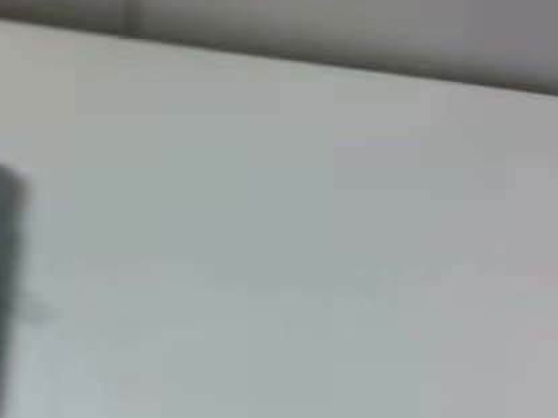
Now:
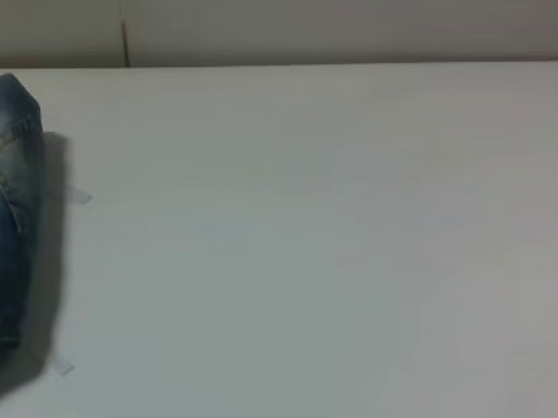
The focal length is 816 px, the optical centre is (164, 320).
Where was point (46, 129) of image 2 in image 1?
out of view
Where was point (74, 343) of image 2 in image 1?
out of view
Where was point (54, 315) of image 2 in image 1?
out of view
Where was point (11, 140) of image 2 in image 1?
out of view
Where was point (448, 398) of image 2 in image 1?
out of view
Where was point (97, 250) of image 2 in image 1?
out of view
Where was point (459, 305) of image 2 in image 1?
out of view
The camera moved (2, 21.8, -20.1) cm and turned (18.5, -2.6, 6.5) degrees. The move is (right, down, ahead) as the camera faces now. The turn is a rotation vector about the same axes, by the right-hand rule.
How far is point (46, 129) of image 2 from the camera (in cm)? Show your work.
Same point in image 1: out of view, so can't triangulate
Depth by eye ≈ 63.0 cm
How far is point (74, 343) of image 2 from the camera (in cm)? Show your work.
Same point in image 1: out of view, so can't triangulate
Depth by eye ≈ 48.6 cm
